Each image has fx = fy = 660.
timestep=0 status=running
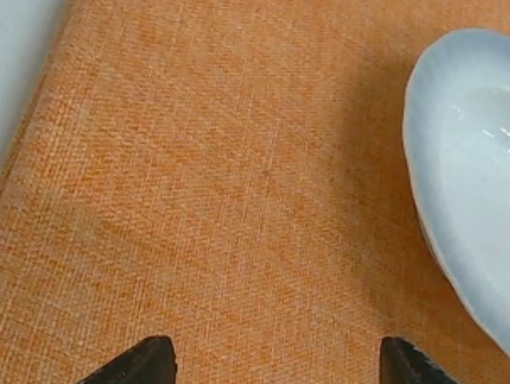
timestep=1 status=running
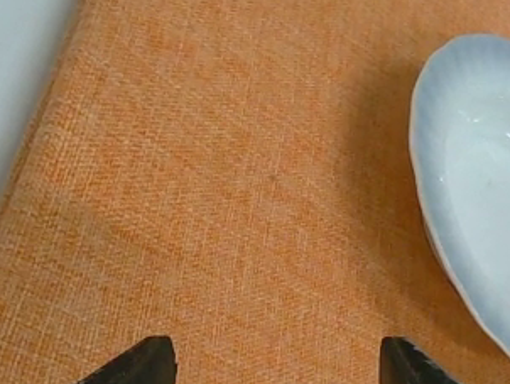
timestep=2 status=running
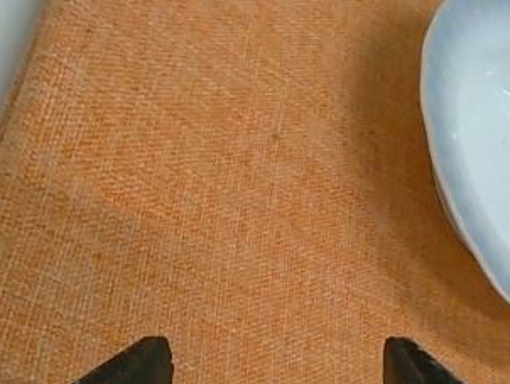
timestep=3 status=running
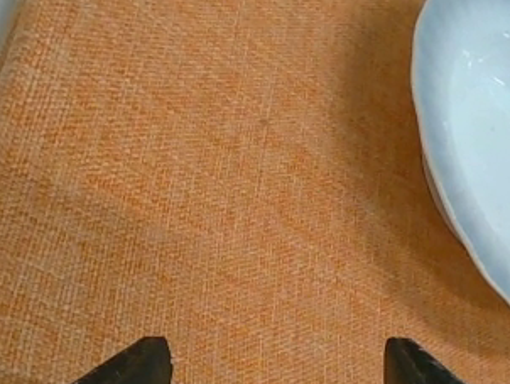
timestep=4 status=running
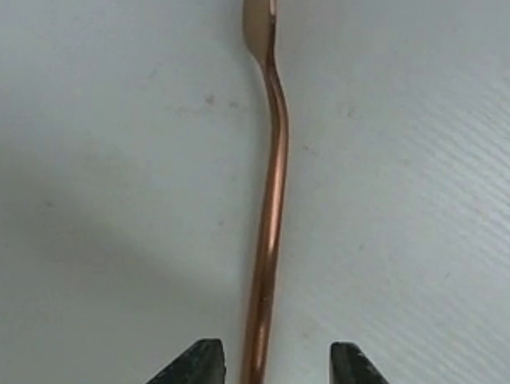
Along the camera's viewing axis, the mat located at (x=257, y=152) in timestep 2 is 0.251 m out.
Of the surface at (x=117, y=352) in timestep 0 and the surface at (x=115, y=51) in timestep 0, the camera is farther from the surface at (x=115, y=51) in timestep 0.
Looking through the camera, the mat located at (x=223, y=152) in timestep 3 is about 0.239 m away.
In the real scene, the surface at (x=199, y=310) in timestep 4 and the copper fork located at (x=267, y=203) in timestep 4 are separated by 0.037 m, point to point.
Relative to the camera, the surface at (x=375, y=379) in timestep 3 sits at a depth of 0.241 m.
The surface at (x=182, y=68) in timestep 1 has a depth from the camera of 0.263 m.
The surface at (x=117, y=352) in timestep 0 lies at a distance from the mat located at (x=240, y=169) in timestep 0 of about 0.090 m.
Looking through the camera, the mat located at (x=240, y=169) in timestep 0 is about 0.264 m away.
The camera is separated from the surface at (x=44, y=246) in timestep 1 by 0.205 m.
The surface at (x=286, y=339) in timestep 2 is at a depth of 0.227 m.
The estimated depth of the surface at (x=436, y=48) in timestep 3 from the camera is 0.277 m.
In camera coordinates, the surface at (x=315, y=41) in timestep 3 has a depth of 0.281 m.
